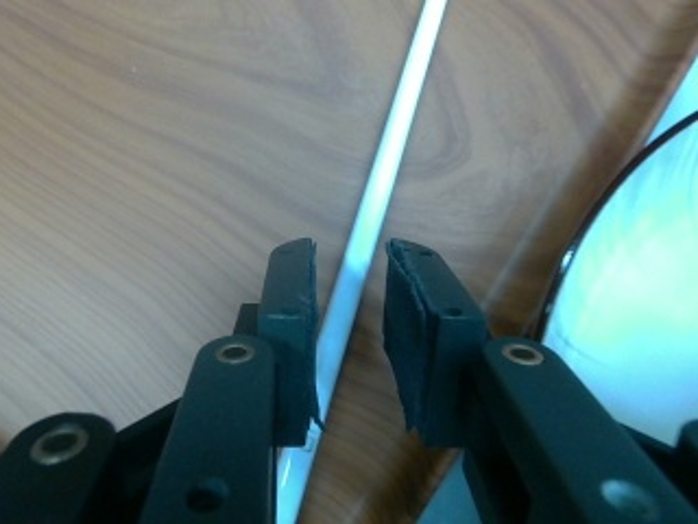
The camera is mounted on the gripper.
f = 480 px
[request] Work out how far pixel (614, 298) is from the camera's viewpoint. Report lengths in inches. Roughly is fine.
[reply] 5 in
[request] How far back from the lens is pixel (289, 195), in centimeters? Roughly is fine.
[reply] 12 cm
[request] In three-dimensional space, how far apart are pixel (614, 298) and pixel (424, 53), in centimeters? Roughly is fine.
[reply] 8 cm
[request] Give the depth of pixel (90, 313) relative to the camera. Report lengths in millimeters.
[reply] 113 mm
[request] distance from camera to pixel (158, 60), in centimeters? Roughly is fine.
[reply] 13 cm
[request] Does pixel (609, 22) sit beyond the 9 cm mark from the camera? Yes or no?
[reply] yes
